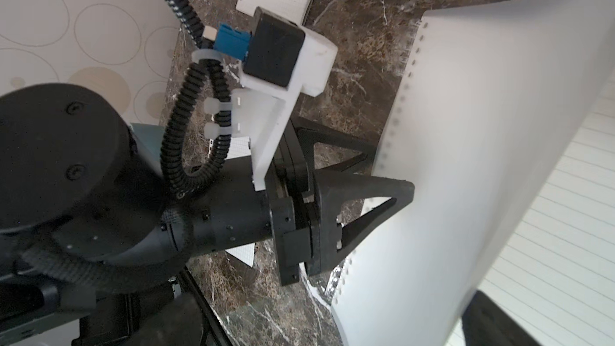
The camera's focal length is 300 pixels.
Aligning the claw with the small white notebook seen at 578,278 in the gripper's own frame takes 14.6 centimeters to the right and 5.7 centimeters down.
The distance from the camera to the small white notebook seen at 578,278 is 17.4 centimeters.
